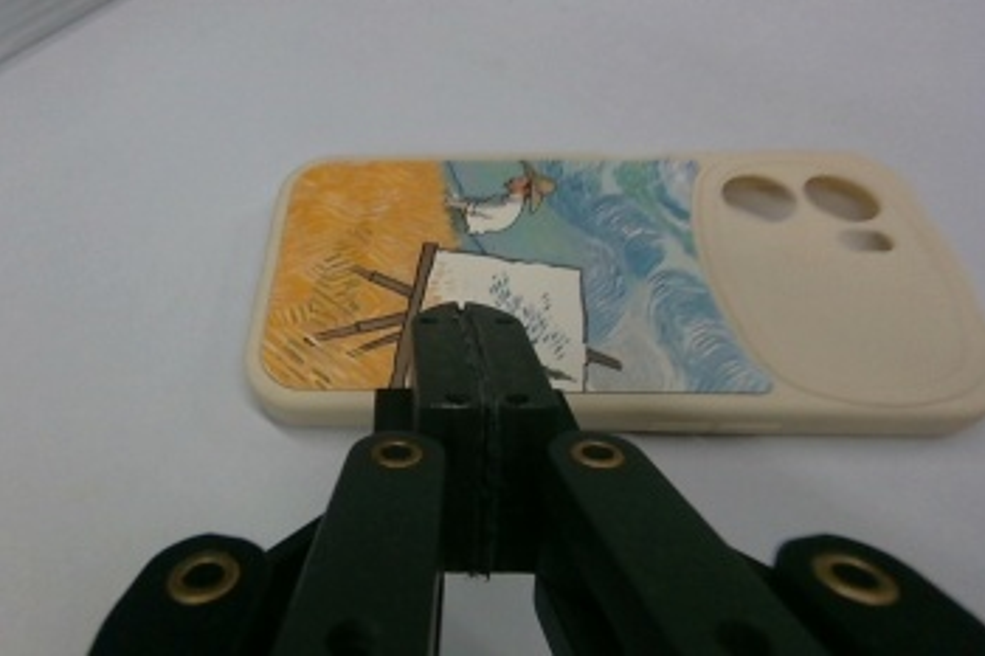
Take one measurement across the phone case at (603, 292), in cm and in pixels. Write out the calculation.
Real size ≈ 16.6 cm
Edges: (260, 292), (969, 292)
Size in pixels = 969 − 260 = 709 px
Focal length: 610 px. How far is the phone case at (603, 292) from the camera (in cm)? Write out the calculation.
Depth = focal length × real size ÷ size in pixels = 610 × 16.6 ÷ 709 = 14.3 cm
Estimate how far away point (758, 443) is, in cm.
13.4
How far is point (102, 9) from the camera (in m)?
0.250
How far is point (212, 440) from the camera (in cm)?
14.1
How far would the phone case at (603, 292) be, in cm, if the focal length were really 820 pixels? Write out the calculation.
Depth = focal length × real size ÷ size in pixels = 820 × 16.6 ÷ 709 = 19.2 cm
